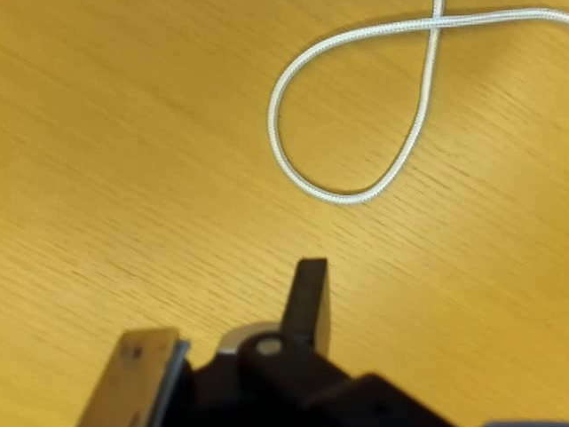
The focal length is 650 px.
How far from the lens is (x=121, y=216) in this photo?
0.427 m

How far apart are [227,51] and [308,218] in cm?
11.2

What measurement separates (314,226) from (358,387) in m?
0.321

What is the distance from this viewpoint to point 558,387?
1.417 feet

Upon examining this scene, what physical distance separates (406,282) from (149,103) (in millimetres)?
194

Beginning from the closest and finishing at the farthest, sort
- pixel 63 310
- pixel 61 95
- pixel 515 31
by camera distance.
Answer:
pixel 515 31 < pixel 61 95 < pixel 63 310

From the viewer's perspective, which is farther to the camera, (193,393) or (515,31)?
(515,31)

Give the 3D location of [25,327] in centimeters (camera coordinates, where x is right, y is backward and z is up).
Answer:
(-16.4, -45.5, -7.4)

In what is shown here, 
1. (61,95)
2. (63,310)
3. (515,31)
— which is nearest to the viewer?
(515,31)

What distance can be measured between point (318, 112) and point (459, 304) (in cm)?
15.7

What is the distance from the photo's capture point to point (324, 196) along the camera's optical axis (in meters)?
0.408

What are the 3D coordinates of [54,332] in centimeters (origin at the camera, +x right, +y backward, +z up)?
(-14.6, -45.4, -7.7)

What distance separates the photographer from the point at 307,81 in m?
0.392

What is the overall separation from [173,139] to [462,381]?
0.249 meters

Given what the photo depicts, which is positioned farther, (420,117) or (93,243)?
(93,243)

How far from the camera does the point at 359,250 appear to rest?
41.8 centimetres

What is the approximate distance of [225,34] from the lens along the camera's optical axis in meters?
0.390

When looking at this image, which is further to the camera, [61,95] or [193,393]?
[61,95]

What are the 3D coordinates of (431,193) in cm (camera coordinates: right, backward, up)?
(9.3, -40.3, 1.2)

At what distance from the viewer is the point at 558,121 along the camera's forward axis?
38.1 cm

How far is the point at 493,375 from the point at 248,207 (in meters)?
0.203

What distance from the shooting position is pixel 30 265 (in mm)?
442

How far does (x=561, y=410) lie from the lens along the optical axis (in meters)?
0.437
